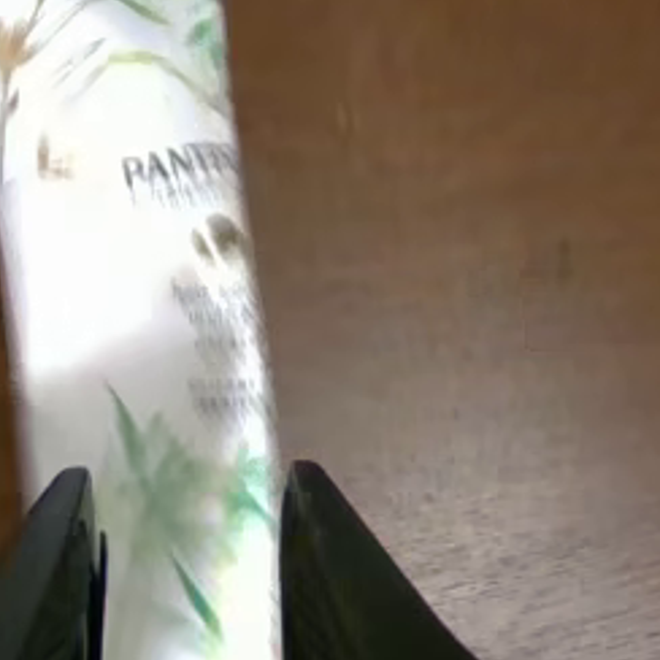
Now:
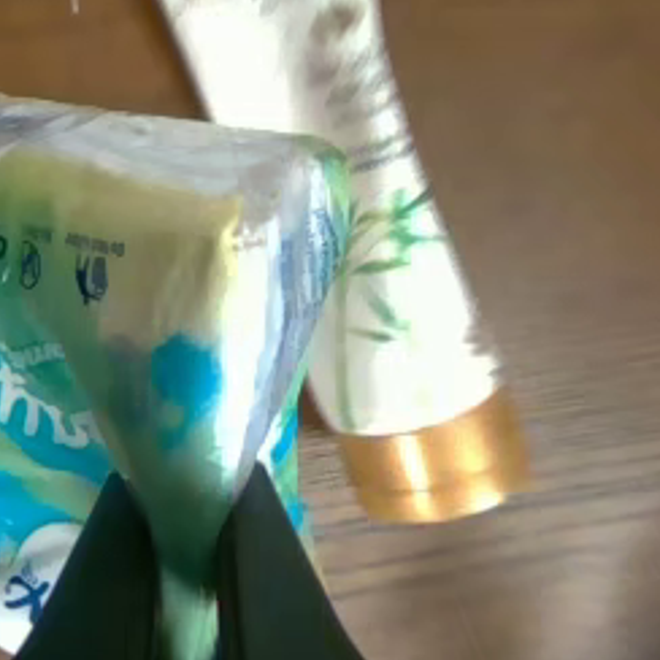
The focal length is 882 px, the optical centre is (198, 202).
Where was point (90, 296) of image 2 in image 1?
moved
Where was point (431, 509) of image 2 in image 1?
out of view
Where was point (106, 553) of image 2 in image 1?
on the gripper
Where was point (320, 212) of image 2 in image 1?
moved
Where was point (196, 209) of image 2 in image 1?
moved
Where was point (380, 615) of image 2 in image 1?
out of view
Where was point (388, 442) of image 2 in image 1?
out of view
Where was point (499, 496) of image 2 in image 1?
out of view
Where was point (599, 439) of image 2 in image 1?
out of view
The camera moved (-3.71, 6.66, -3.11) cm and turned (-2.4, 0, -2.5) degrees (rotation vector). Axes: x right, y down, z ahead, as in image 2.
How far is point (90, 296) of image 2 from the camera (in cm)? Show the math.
Match in image 1: it moved, so can't triangulate
Estimated depth ≈ 8.5 cm
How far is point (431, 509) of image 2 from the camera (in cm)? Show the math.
Match in image 1: out of view, so can't triangulate
Estimated depth ≈ 22.5 cm
